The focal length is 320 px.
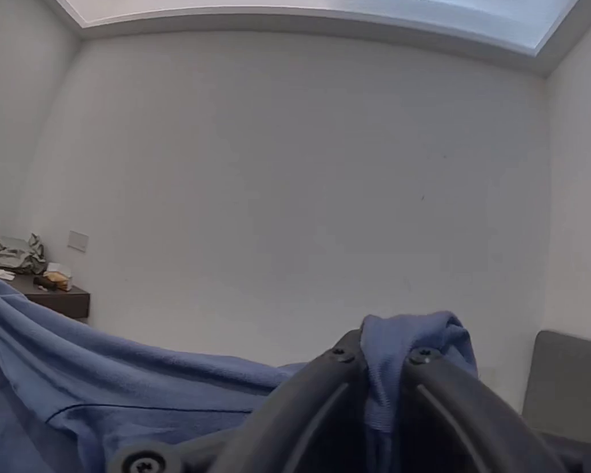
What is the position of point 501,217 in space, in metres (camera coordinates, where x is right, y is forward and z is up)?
(0.939, 1.284, 0.074)

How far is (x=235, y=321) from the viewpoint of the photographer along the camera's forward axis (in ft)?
4.789

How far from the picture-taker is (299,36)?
157.7 centimetres

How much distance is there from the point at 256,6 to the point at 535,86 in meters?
1.634

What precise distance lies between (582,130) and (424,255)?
3.076 feet

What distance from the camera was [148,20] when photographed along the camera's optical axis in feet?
5.456

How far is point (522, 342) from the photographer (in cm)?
120.4

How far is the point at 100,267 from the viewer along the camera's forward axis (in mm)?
1641

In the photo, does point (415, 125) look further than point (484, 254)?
Yes

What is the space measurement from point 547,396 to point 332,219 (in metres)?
1.215

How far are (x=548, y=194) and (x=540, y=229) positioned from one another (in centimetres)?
19.6

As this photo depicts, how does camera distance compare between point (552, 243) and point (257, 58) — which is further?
point (257, 58)

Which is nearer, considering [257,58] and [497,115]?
[497,115]

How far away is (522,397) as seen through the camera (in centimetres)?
117.2

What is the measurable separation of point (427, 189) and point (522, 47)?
96.0 cm

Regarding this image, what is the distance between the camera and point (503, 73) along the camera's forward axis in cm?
135.1

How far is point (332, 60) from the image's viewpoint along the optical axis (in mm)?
1523

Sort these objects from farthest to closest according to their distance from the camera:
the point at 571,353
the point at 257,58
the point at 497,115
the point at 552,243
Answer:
the point at 257,58
the point at 497,115
the point at 552,243
the point at 571,353

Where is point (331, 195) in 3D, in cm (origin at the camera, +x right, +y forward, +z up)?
(15.7, 144.0, 18.3)

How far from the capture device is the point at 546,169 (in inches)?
49.48

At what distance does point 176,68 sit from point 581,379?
8.028 ft

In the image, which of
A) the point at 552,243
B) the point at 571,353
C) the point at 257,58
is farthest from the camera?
the point at 257,58

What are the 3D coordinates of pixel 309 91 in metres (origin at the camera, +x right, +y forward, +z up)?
(0.046, 1.521, 0.718)
